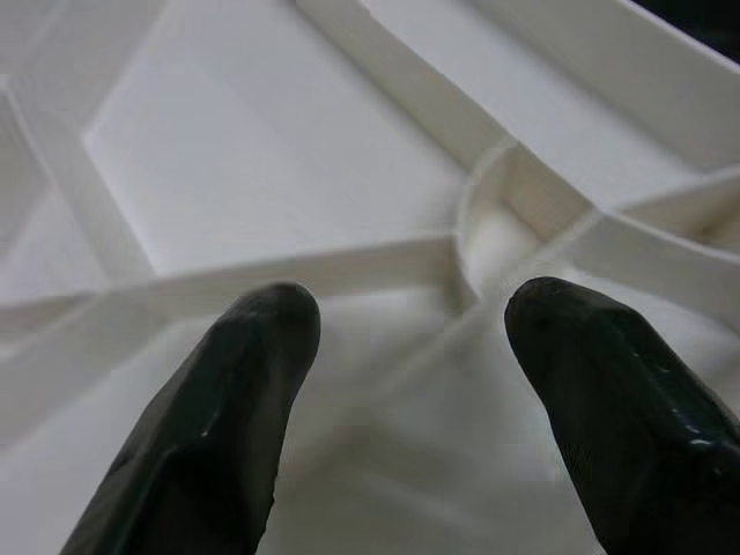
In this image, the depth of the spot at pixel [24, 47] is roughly 185 millimetres.
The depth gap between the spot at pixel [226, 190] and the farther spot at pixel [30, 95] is 23 millimetres.
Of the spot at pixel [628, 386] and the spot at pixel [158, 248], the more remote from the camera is the spot at pixel [158, 248].
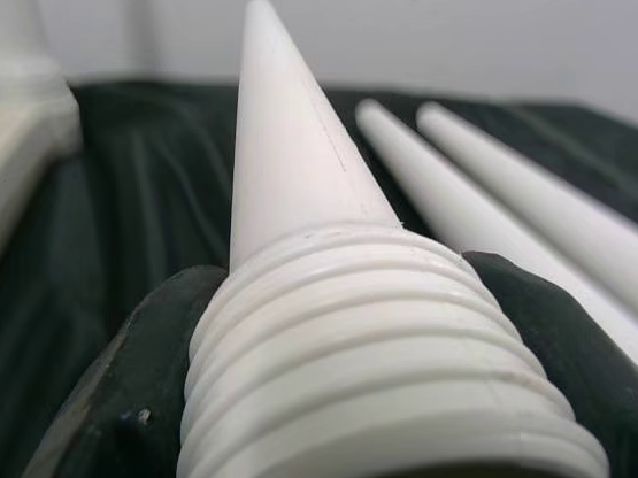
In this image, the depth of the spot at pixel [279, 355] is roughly 61 millimetres.
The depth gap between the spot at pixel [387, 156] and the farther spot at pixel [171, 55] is 181 millimetres.
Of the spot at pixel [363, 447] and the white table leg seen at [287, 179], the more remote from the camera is the white table leg seen at [287, 179].
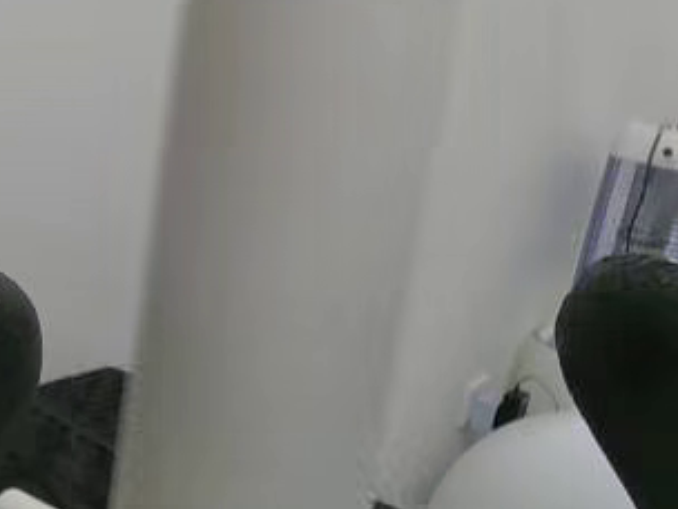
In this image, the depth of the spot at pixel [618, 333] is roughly 95 millimetres.
